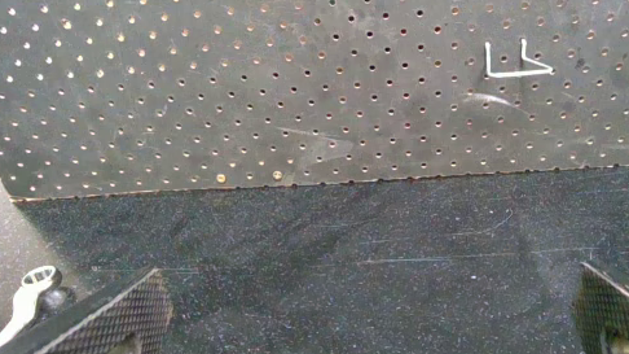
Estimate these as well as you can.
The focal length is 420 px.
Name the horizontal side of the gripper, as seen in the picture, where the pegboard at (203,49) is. left
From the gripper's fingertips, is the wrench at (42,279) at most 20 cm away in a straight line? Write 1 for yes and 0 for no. 0
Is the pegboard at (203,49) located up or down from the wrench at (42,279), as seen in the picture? up
